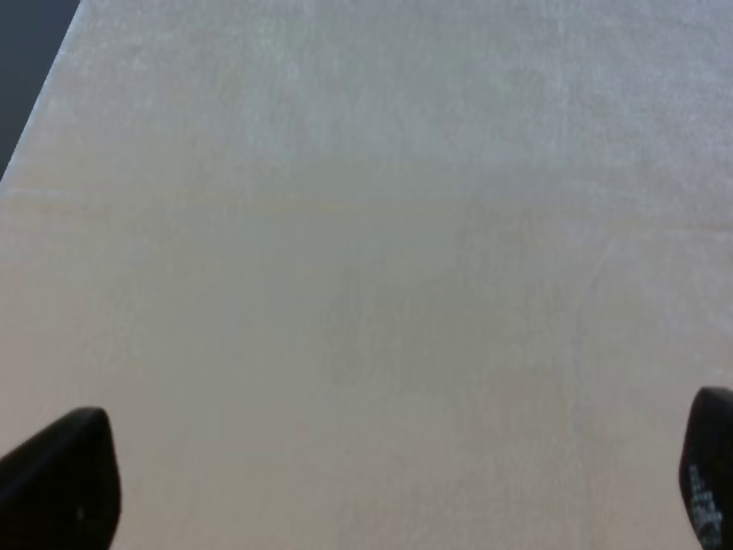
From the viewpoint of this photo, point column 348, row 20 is 52.2 cm away.
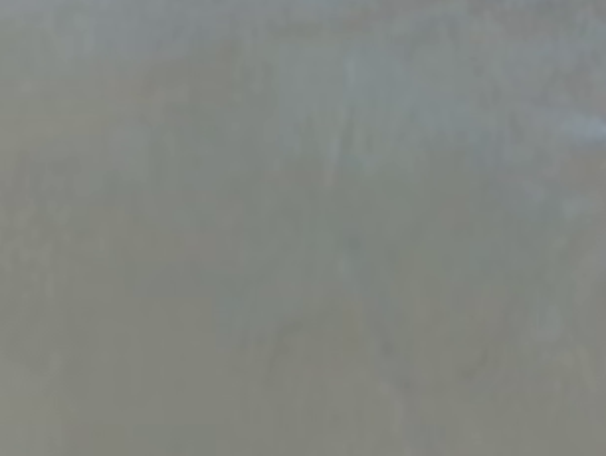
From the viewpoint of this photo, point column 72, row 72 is 41.2 cm away.
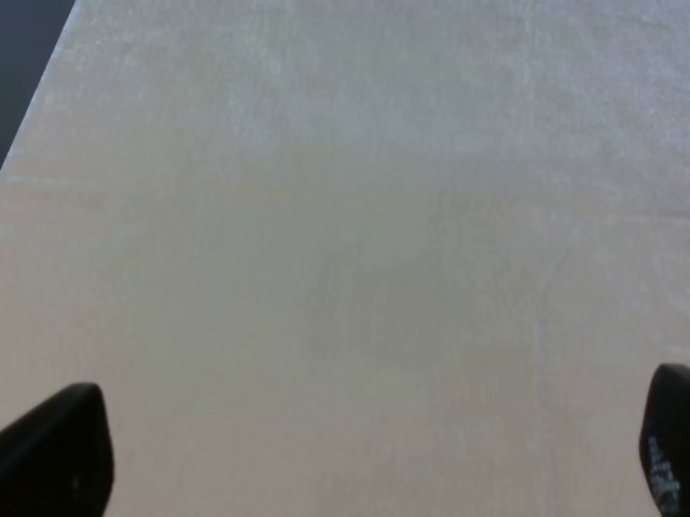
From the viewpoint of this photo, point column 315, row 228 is 41.3 cm away.
